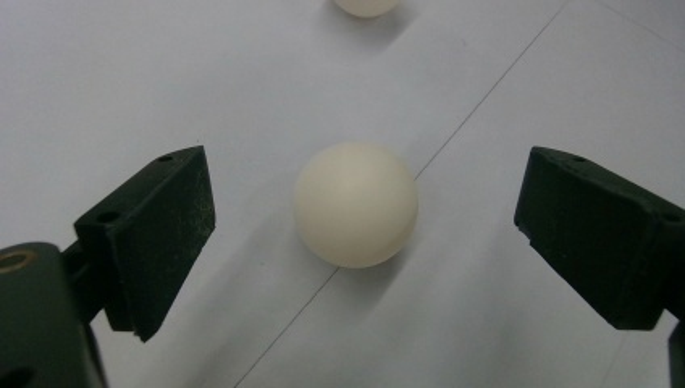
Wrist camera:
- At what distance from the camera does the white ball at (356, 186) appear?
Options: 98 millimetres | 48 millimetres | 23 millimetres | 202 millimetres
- 98 millimetres
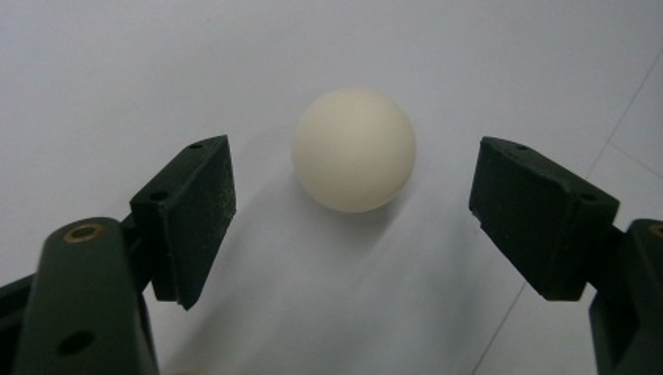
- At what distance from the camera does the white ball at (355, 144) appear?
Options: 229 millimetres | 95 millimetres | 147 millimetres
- 95 millimetres
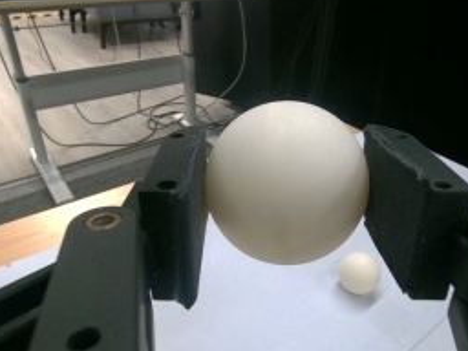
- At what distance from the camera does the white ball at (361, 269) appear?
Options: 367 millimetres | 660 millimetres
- 367 millimetres
